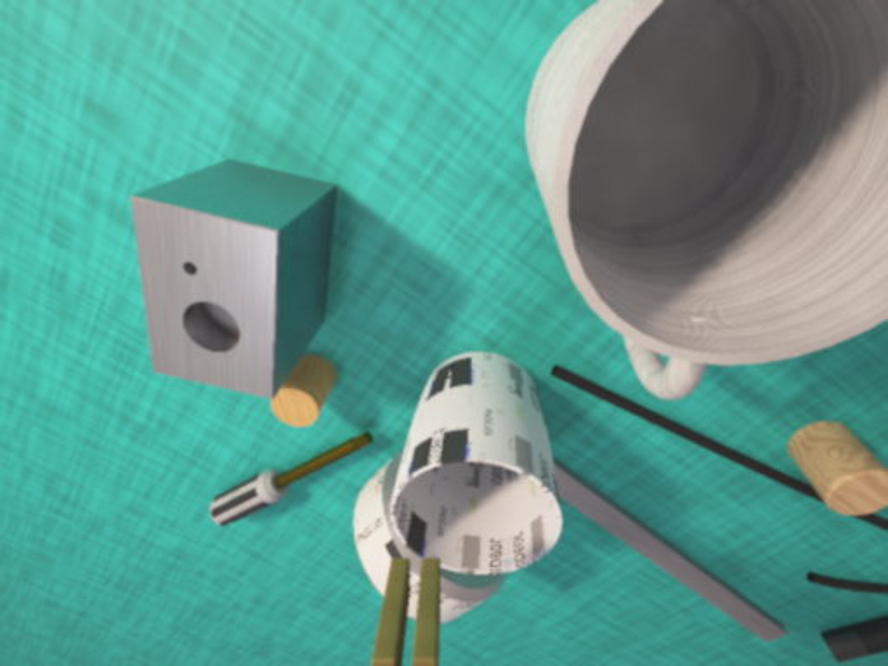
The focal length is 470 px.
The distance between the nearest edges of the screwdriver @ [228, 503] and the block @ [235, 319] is 6.8 cm.
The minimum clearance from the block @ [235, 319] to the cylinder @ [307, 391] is 2.3 cm.
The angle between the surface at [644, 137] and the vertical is 90 deg.
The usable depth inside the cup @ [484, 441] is 7.9 cm.
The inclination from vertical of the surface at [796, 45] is 0 deg.
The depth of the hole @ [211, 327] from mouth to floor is 1.4 cm.
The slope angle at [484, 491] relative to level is 87 deg.
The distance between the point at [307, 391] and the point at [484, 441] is 9.9 cm.
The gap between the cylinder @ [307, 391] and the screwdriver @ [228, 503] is 3.0 cm.
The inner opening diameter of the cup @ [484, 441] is 6.6 cm.
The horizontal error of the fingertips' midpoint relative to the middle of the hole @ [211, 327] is 10.0 cm.
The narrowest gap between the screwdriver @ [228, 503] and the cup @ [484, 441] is 3.4 cm.
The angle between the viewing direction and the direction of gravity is 30 deg.
